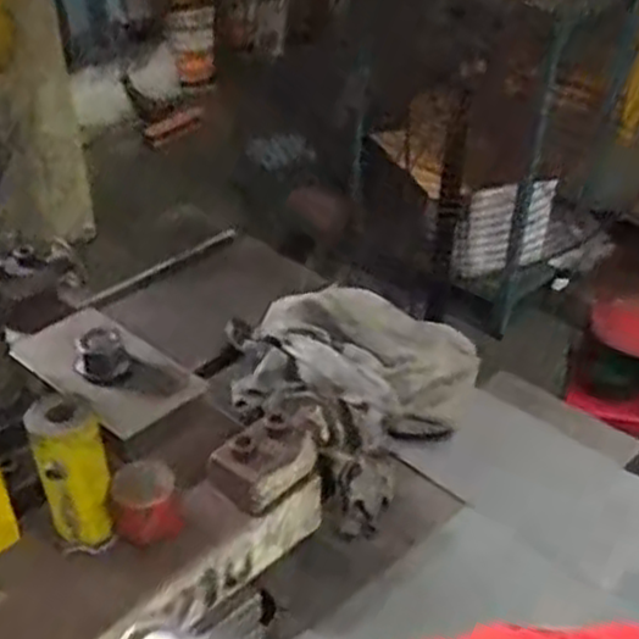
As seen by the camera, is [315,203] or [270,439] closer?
[270,439]

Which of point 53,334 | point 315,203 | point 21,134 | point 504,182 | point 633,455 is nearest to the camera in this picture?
point 53,334

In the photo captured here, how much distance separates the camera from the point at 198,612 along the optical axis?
557 millimetres

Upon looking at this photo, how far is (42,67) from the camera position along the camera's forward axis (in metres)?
0.973

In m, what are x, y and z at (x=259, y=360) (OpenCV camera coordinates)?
(-0.061, 0.042, 0.905)

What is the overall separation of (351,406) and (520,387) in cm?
17.9

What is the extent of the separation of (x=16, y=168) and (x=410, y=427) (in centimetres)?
54.6

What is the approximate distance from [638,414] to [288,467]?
2.623 ft

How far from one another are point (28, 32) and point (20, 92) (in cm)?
6.4

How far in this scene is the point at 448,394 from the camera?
0.839m

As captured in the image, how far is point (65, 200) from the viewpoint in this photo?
1080 millimetres

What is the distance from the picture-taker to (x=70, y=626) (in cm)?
49.4

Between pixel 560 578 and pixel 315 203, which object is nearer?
pixel 560 578

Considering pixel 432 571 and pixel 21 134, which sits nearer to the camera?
pixel 432 571

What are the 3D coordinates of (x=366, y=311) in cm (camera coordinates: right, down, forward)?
(4.7, -0.7, 89.9)

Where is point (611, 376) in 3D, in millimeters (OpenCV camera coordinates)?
(406, 80, 1258)

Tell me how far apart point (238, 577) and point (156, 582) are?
0.065 metres

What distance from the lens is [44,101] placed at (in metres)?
0.997

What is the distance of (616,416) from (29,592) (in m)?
0.933

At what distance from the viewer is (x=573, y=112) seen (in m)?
2.233

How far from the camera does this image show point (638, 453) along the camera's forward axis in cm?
80.4

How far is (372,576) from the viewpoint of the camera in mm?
712

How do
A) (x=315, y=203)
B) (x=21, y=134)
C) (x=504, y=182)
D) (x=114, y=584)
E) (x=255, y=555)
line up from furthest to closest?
(x=315, y=203)
(x=504, y=182)
(x=21, y=134)
(x=255, y=555)
(x=114, y=584)
